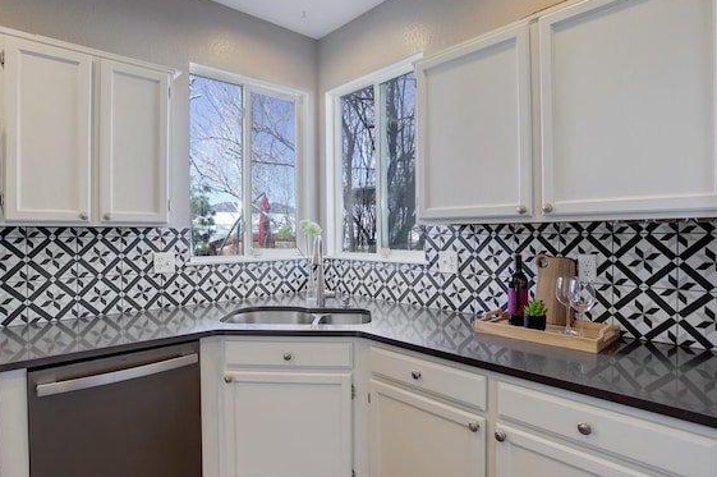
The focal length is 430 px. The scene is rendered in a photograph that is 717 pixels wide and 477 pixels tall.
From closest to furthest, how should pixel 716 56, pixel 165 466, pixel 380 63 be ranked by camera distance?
1. pixel 716 56
2. pixel 165 466
3. pixel 380 63

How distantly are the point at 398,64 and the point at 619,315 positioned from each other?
1.77m

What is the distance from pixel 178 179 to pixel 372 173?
3.97 ft

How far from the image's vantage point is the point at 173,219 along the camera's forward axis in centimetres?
238

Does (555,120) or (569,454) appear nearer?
(569,454)

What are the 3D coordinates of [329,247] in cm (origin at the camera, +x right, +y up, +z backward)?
(-21, -6, -303)

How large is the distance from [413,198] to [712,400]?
167 cm

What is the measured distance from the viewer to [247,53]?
2711mm

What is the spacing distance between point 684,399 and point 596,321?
2.25 ft

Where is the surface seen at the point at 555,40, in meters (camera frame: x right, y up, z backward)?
(0.71, 0.72, -1.56)

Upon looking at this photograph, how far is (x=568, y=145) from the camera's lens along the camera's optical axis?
1543 mm

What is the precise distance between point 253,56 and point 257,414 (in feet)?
7.09

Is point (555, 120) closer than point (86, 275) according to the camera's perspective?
Yes

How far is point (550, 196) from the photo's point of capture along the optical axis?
159 centimetres

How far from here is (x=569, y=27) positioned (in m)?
1.53

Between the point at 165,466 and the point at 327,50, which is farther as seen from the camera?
the point at 327,50

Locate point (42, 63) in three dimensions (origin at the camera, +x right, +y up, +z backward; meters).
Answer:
(-1.31, 0.73, -1.71)

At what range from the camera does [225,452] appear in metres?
1.91

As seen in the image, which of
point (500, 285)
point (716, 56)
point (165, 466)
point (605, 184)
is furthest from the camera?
point (500, 285)

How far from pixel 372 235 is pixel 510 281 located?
1068 mm

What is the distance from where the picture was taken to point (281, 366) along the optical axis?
6.14 ft

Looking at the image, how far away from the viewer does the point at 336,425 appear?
186 centimetres

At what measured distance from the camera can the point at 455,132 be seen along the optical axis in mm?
1861
